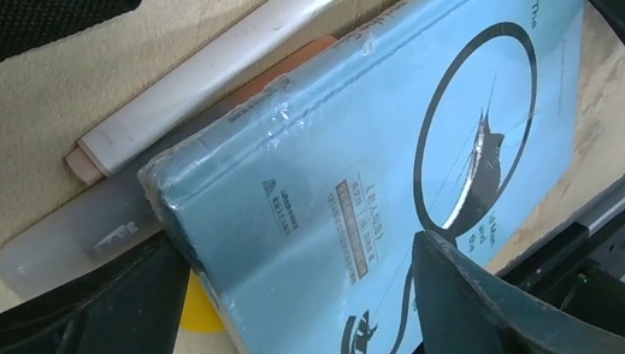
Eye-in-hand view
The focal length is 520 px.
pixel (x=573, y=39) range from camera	243 mm
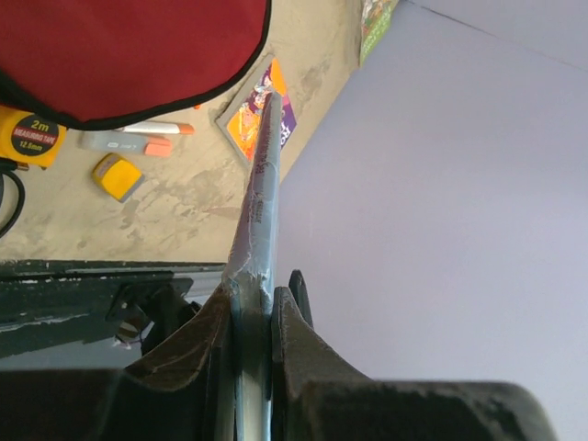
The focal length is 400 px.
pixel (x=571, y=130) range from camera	786 mm
